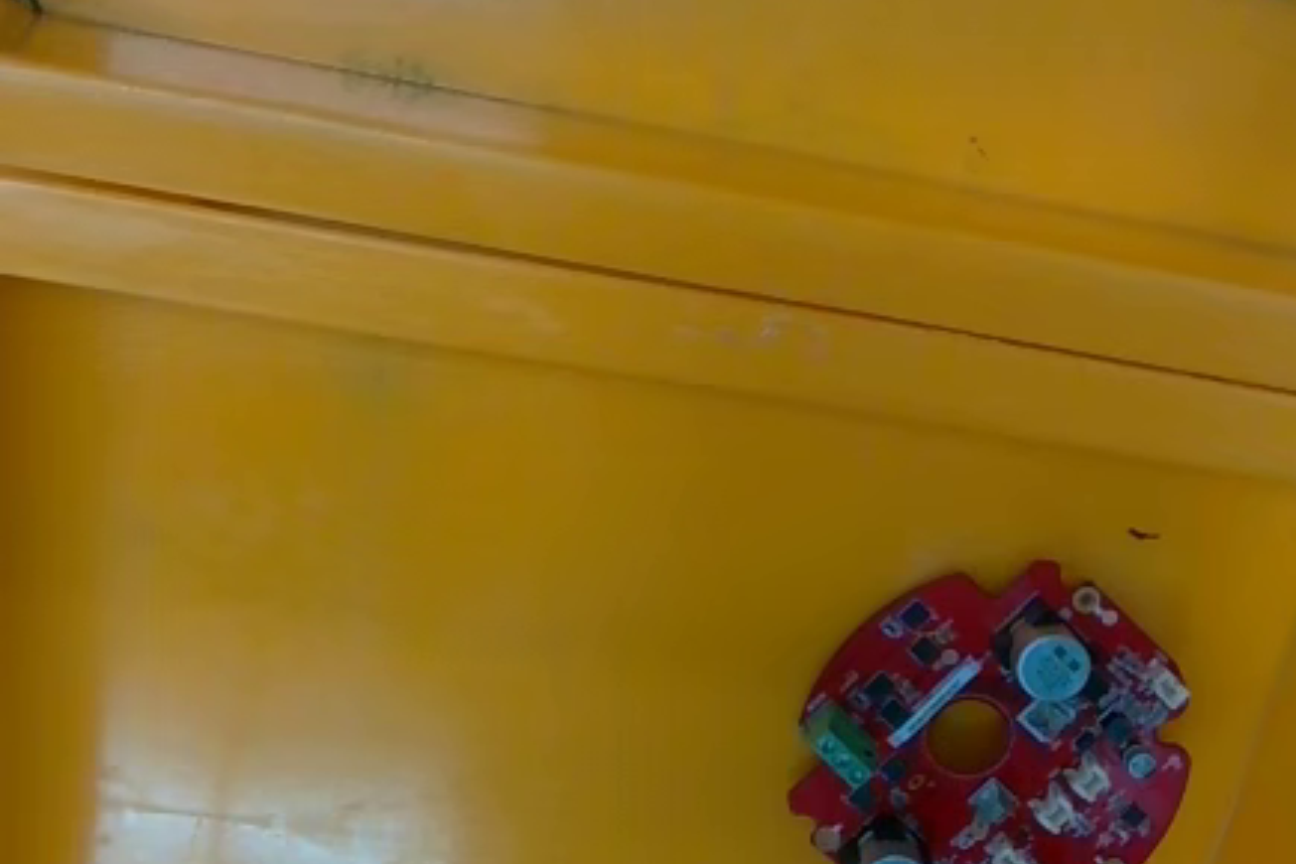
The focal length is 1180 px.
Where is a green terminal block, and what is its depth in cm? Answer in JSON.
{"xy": [847, 749], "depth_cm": 26.2}
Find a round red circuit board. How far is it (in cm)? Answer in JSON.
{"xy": [1080, 773], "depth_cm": 27.4}
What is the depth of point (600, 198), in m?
0.18
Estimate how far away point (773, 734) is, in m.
0.28
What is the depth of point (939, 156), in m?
0.24
